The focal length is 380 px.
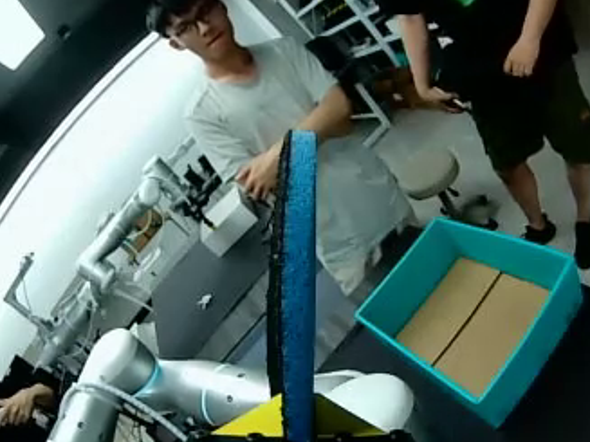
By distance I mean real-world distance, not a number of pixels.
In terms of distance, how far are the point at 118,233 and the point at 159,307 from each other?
90.1cm

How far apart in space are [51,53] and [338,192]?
4.428m

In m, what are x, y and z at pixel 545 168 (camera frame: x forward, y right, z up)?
(1.908, 1.496, 0.349)

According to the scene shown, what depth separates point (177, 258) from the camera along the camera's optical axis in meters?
3.911

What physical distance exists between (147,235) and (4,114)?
8.176 feet

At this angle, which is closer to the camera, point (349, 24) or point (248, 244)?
point (248, 244)

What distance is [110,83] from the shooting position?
403.1 centimetres

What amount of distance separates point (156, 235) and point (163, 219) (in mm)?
228

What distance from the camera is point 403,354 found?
2.173 ft

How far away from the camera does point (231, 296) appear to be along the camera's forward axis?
161.3 cm

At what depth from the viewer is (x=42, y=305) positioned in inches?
158.18

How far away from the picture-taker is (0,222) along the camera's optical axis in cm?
370.6

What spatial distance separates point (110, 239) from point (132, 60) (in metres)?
3.541

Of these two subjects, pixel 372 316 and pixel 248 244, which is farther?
pixel 248 244

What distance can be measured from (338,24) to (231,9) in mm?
1433

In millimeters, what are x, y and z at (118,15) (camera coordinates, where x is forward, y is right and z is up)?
(3835, -2172, 2594)

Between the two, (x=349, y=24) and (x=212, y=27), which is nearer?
(x=212, y=27)

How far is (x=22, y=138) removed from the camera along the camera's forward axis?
3690 mm

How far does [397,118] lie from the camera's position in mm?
3795

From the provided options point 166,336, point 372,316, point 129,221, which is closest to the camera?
point 372,316

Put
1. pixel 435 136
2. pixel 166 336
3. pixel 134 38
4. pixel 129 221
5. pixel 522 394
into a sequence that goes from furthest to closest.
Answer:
pixel 134 38 → pixel 435 136 → pixel 166 336 → pixel 129 221 → pixel 522 394

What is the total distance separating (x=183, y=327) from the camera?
175.1cm

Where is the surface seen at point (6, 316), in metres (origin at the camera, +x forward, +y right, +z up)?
(3.832, -3.839, -1.153)
